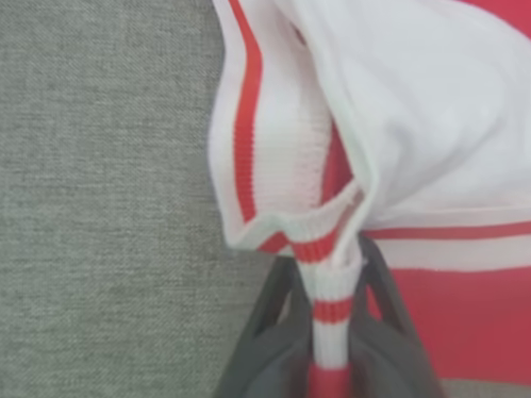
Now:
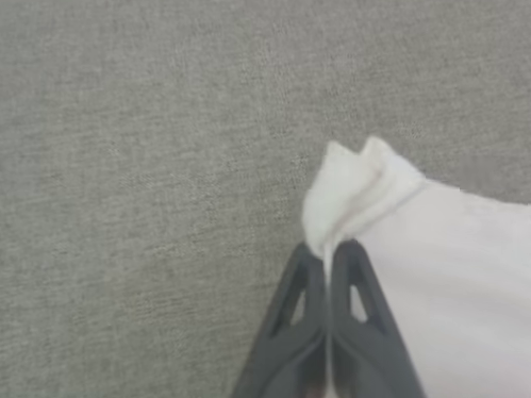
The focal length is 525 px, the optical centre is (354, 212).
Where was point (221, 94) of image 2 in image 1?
out of view
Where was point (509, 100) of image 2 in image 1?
out of view
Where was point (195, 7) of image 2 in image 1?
out of view
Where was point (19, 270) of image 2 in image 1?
out of view
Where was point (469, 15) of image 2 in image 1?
out of view
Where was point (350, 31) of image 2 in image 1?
out of view
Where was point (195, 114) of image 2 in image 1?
out of view
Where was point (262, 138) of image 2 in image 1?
out of view
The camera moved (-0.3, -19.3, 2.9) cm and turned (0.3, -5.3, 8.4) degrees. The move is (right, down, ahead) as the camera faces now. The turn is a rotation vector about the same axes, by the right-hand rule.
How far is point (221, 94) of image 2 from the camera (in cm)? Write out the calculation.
Match in image 1: out of view, so can't triangulate
Estimated depth: about 22.0 cm
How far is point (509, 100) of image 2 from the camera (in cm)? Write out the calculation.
Match in image 1: out of view, so can't triangulate
Estimated depth: about 23.2 cm
